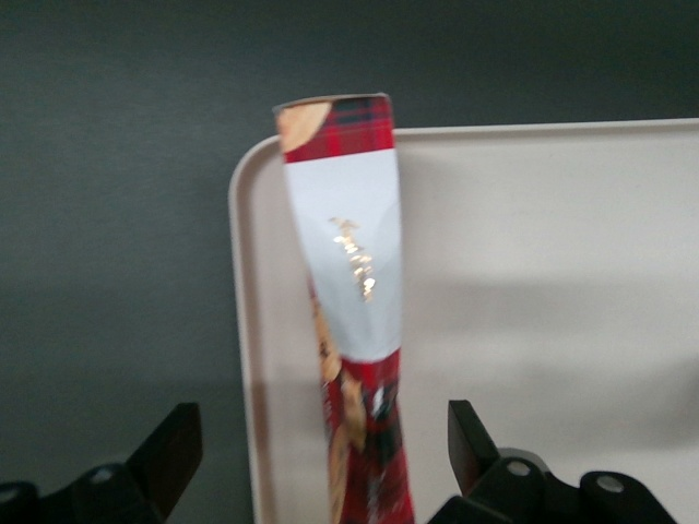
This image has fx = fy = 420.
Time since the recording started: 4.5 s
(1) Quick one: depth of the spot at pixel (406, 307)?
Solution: approximately 25.5 centimetres
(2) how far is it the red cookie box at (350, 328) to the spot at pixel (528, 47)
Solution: approximately 20.3 centimetres
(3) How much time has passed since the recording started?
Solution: 4.5 s have passed since the recording started.
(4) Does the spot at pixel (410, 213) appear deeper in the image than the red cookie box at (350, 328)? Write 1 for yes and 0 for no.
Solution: 1
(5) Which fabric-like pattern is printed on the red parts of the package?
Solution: Plaid (tartan)
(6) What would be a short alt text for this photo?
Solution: Slim package above a pale tray
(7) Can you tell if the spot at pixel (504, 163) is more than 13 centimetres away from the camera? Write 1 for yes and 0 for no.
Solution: 1
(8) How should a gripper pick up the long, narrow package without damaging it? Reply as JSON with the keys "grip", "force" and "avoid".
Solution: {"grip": "close across the narrow width near the middle", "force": "gentle", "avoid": "crushing or bending the package"}
